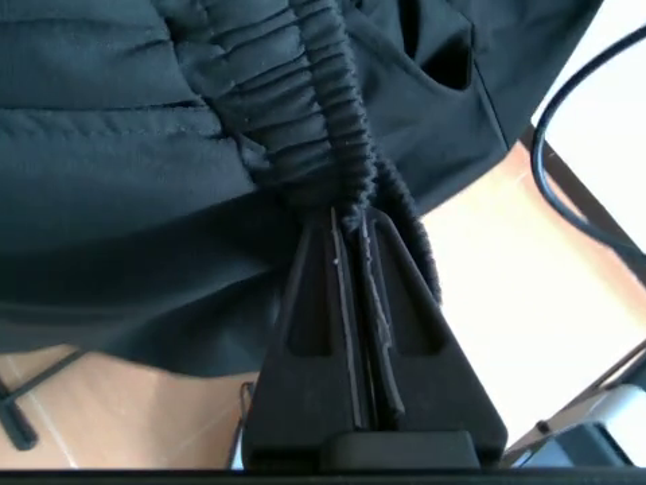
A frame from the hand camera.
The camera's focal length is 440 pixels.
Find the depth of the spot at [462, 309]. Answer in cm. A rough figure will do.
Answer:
135 cm.
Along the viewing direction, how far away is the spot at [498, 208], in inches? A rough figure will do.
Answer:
It's roughly 59 in from the lens.
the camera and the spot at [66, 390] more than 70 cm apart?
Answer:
yes
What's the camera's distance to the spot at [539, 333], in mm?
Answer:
Depth: 1366 mm.
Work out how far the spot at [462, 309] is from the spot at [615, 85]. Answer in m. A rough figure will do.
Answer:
That's roughly 0.79 m.
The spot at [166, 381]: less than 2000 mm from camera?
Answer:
yes
